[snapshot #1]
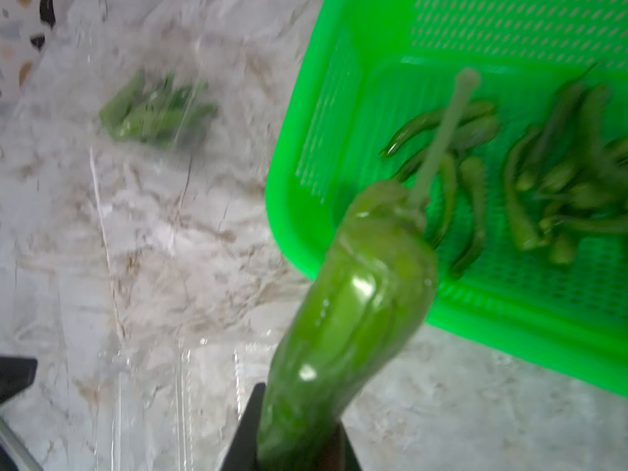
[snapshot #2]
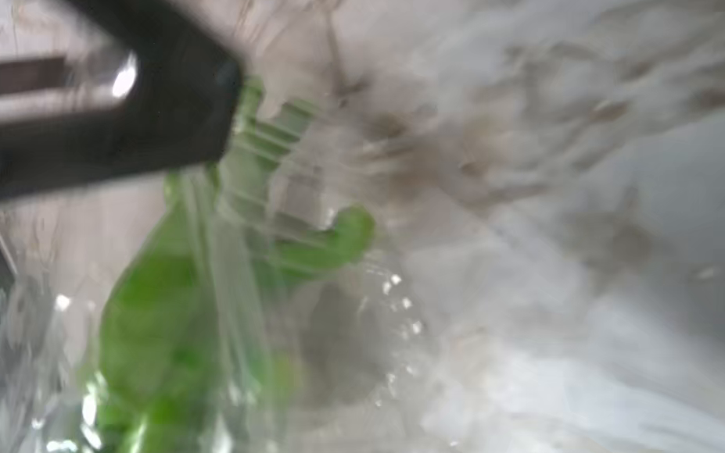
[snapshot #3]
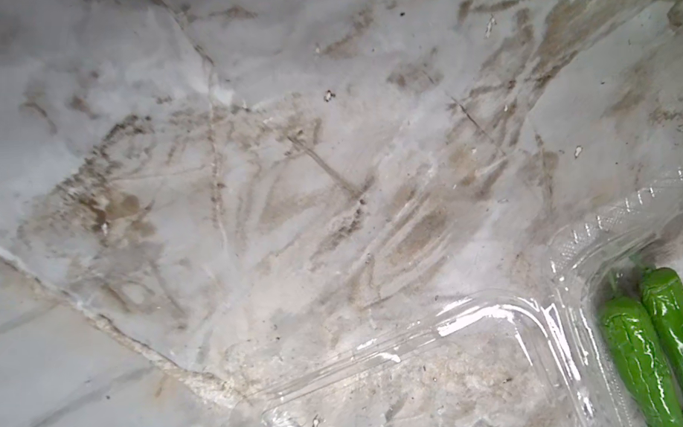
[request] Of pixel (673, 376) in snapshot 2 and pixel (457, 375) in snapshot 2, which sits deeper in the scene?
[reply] pixel (457, 375) in snapshot 2
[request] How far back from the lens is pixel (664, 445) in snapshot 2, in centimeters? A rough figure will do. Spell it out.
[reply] thirteen centimetres
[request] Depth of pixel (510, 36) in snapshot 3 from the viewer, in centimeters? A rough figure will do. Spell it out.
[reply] nineteen centimetres
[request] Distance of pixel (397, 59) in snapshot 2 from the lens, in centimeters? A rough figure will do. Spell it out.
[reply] fifteen centimetres
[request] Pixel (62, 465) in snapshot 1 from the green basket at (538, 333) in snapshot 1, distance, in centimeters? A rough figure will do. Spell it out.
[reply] forty-eight centimetres
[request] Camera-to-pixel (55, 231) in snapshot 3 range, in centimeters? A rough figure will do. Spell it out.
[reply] nineteen centimetres
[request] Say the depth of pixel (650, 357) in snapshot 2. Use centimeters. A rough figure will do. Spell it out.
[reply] thirteen centimetres
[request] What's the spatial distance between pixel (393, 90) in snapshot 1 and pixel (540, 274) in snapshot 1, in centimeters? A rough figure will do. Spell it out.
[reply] twenty-one centimetres
